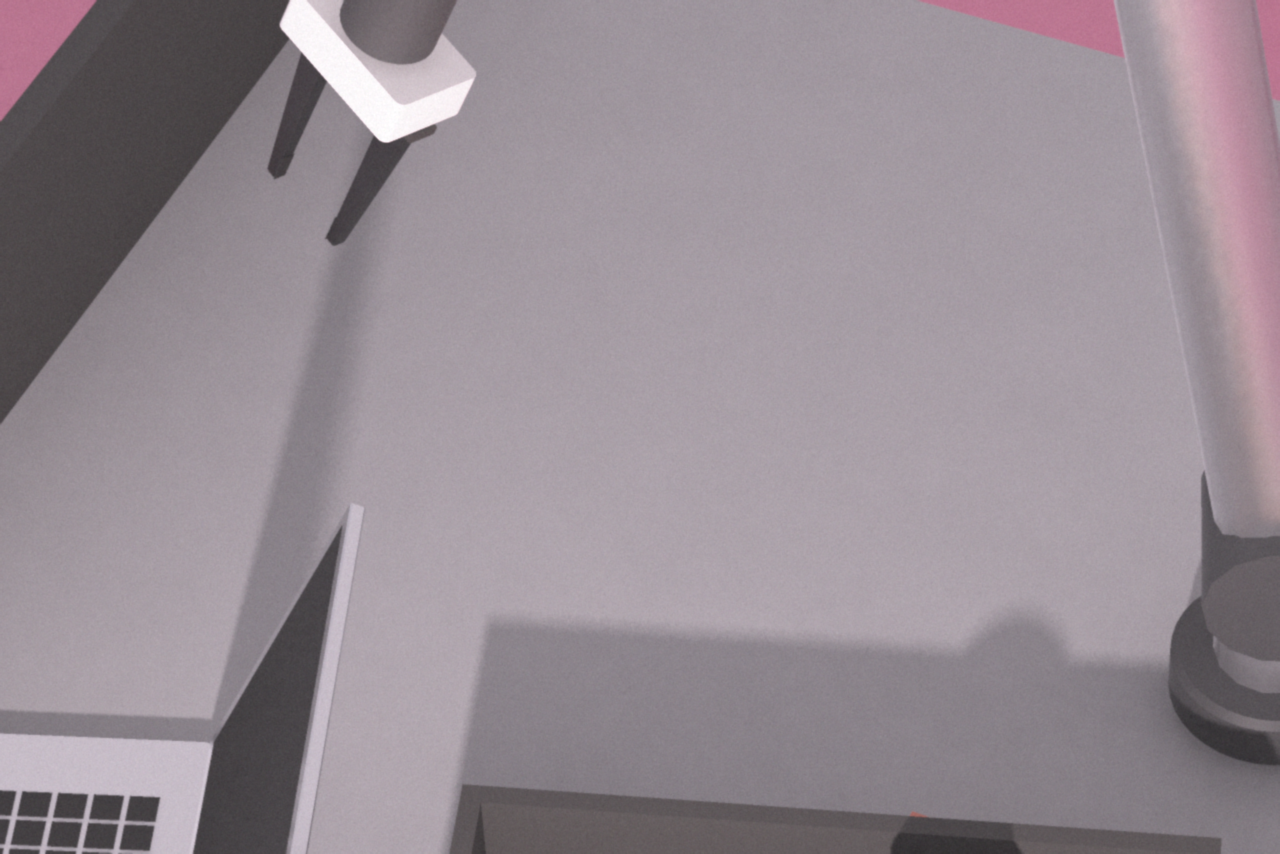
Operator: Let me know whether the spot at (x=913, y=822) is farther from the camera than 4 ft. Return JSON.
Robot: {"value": true}
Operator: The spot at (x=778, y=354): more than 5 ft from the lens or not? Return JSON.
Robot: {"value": true}
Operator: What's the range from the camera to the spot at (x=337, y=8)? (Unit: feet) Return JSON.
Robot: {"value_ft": 7.5}
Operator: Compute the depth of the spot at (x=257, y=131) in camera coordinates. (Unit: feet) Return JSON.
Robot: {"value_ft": 9.6}
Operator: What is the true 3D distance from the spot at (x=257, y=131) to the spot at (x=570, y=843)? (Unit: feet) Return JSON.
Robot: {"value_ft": 2.0}
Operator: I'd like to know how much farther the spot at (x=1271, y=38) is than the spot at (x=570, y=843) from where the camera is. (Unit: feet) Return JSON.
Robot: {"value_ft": 6.1}
